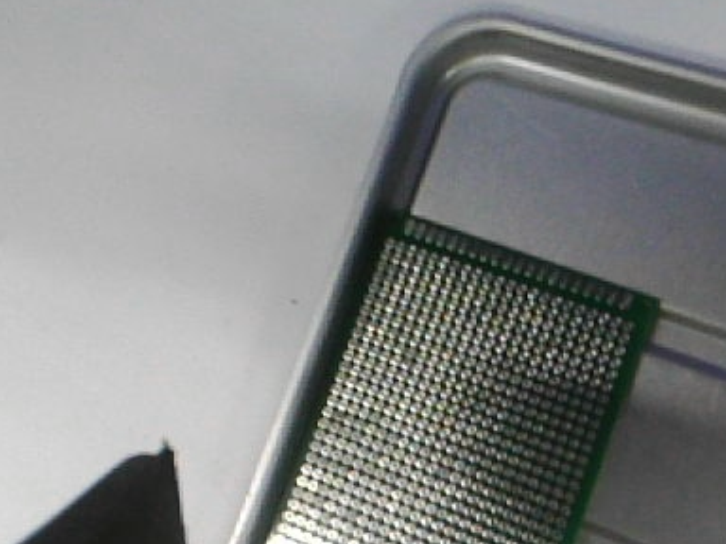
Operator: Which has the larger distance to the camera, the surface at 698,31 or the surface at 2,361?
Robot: The surface at 2,361
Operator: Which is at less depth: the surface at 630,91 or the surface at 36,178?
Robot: The surface at 630,91
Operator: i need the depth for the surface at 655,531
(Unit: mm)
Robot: About 180mm
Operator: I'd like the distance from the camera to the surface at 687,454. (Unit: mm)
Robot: About 180mm
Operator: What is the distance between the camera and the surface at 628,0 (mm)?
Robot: About 199mm
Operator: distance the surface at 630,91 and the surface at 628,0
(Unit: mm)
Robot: About 22mm
